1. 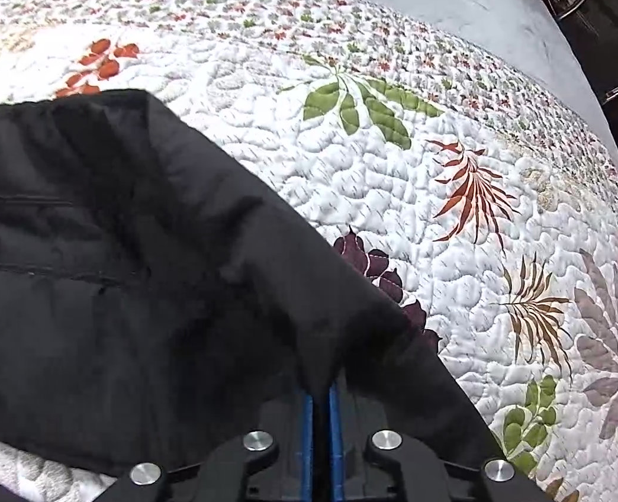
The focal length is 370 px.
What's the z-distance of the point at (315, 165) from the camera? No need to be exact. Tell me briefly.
The point at (315, 165) is at a depth of 221 millimetres.

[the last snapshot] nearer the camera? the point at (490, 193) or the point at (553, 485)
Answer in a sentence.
For the point at (490, 193) versus the point at (553, 485), closer to the camera is the point at (553, 485).

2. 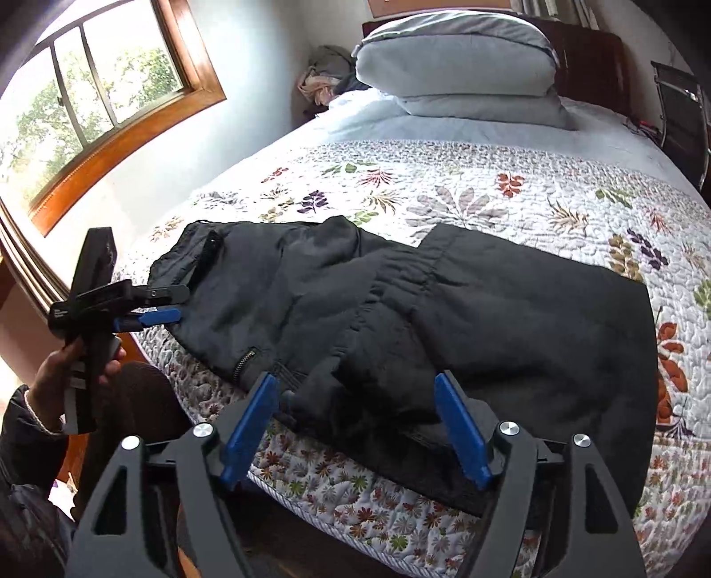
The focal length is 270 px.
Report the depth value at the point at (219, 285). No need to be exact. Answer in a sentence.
The point at (219, 285) appears at a camera distance of 310 millimetres.

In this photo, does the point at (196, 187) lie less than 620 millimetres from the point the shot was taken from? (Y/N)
N.

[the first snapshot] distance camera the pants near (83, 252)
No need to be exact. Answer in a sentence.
Along the camera's viewing axis, the pants near (83, 252) are 160 millimetres out.

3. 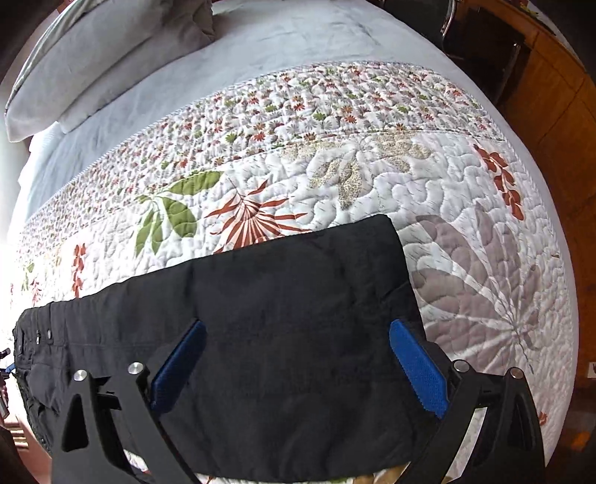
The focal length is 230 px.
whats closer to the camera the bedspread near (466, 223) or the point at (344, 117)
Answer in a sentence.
Between the bedspread near (466, 223) and the point at (344, 117), the lens is nearest to the bedspread near (466, 223).

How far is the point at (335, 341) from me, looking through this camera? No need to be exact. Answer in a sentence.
The camera sees the point at (335, 341) at a depth of 127 millimetres.

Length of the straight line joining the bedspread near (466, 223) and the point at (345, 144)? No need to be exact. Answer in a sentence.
The actual distance between the bedspread near (466, 223) and the point at (345, 144) is close to 132 millimetres.

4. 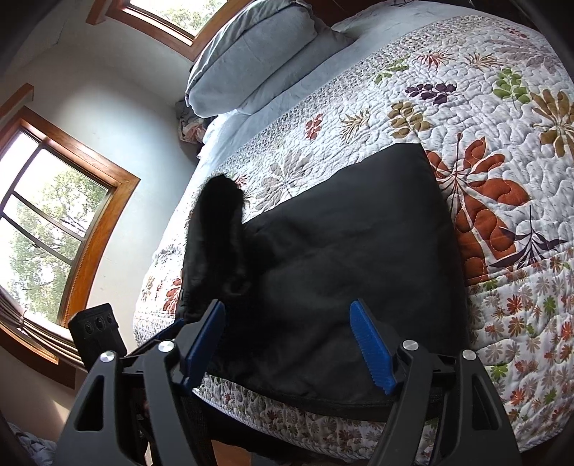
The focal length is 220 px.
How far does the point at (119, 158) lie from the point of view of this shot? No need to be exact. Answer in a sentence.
Judging by eye, the point at (119, 158) is 1331 millimetres from the camera.

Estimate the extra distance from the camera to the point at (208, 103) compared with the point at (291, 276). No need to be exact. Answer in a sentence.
How much farther the point at (208, 103) is than the point at (291, 276) from the camera: 622 millimetres.

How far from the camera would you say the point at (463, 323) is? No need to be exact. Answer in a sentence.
The range from the camera to the point at (463, 323) is 94 millimetres.

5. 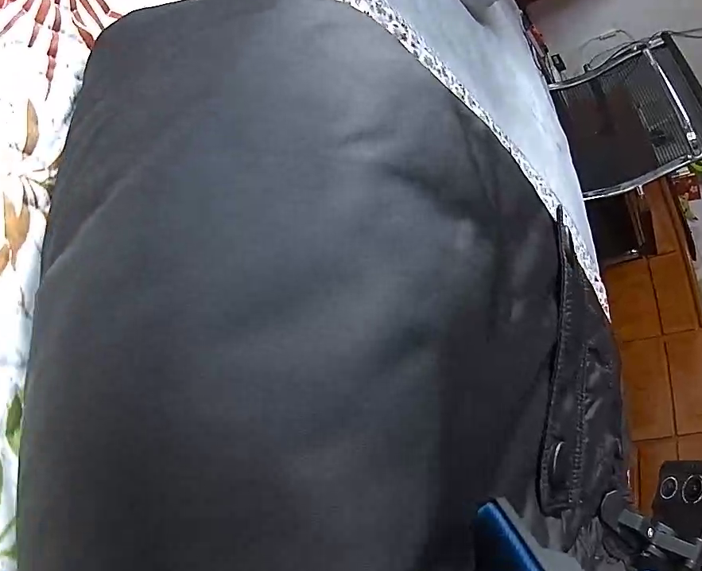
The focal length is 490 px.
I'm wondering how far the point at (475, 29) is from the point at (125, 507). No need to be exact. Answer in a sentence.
The distance from the point at (125, 507) to the point at (475, 29) is 775 millimetres.

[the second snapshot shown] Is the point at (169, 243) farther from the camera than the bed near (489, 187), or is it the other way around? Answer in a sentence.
Comparing the point at (169, 243) with the bed near (489, 187), the object at greater depth is the point at (169, 243).

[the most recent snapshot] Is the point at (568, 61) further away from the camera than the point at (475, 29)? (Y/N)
Y.

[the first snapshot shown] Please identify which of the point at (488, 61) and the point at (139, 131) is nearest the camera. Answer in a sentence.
In the depth comparison of the point at (488, 61) and the point at (139, 131), the closer one is the point at (139, 131).

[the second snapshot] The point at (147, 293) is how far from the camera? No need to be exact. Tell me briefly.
The point at (147, 293) sits 193 millimetres from the camera.

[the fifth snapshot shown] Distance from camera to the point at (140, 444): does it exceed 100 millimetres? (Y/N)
N.

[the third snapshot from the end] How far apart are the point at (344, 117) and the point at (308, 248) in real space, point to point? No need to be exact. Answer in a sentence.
The direct distance between the point at (344, 117) and the point at (308, 248) works out to 157 millimetres.

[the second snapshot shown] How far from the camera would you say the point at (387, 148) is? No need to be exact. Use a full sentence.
The distance from the camera to the point at (387, 148) comes out to 638 millimetres.

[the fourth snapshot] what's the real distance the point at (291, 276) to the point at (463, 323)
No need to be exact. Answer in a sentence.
Going straight from the point at (291, 276) to the point at (463, 323) covers 135 millimetres.

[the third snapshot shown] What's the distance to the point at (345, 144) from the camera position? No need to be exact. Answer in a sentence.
The distance between the lens and the point at (345, 144) is 195 millimetres.

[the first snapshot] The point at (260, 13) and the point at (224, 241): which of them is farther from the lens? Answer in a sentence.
Of the point at (260, 13) and the point at (224, 241), the camera is farther from the point at (260, 13).

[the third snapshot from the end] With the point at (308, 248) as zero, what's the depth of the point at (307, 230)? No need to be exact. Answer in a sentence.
Relative to the camera, the point at (307, 230) is deeper than the point at (308, 248) by 27 millimetres.

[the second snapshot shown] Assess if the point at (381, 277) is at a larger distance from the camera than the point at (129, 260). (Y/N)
N.

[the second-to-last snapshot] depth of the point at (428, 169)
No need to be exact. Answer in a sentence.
Seen from the camera, the point at (428, 169) lies at a depth of 147 millimetres.

